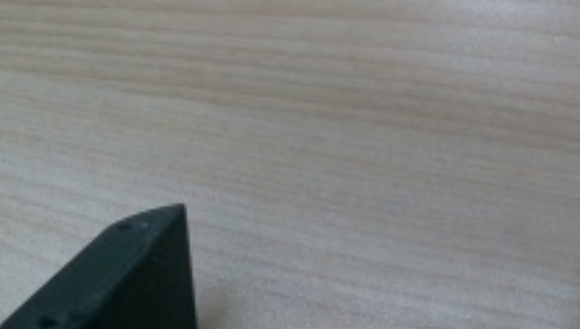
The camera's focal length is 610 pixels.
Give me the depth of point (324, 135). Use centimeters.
roughly 12.4 centimeters
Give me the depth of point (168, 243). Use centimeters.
roughly 8.2 centimeters
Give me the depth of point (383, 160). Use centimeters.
roughly 11.9 centimeters
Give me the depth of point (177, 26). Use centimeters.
roughly 14.5 centimeters
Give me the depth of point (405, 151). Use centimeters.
roughly 12.0 centimeters
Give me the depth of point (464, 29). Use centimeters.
roughly 13.6 centimeters
